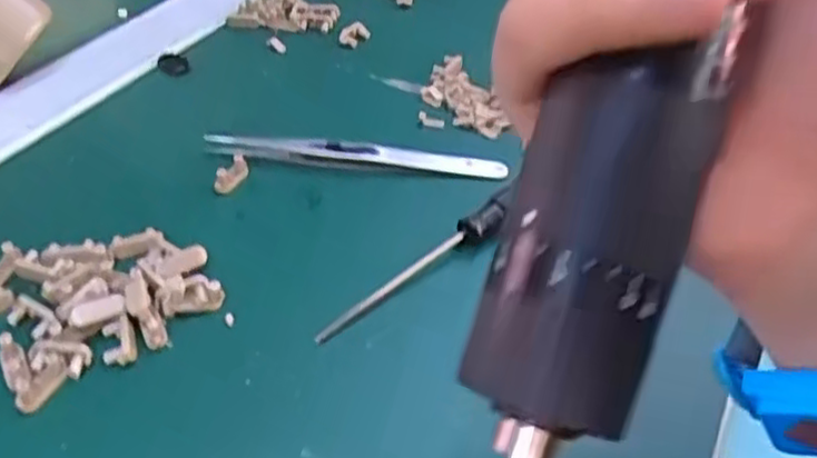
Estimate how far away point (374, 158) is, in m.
0.335
